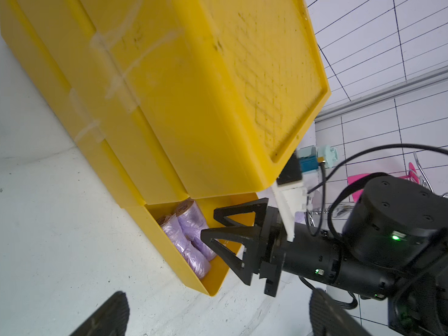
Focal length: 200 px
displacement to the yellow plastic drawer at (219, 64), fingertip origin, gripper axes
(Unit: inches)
Roughly 0.1 in right, 3.6 in up and 1.9 in forward.
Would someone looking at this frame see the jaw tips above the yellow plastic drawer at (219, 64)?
No.
